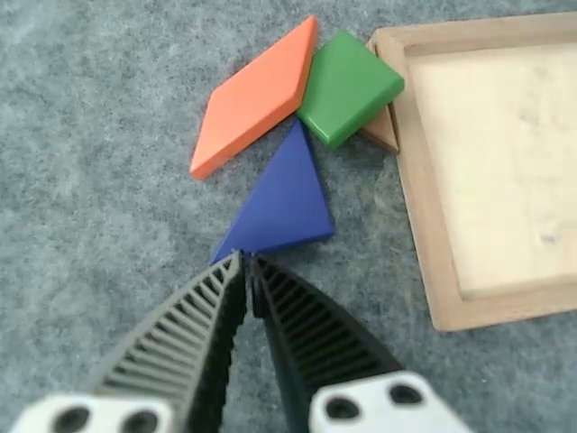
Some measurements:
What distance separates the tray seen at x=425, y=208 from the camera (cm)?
Its depth is about 15.3 cm.
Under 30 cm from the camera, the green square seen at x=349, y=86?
Yes
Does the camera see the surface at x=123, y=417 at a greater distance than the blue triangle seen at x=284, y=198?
No
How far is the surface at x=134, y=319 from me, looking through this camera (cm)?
The depth is 14.5 cm.
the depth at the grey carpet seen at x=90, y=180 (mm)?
It's roughly 154 mm from the lens.
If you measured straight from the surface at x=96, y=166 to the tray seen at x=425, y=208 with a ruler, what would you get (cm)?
I'd say 12.5 cm.
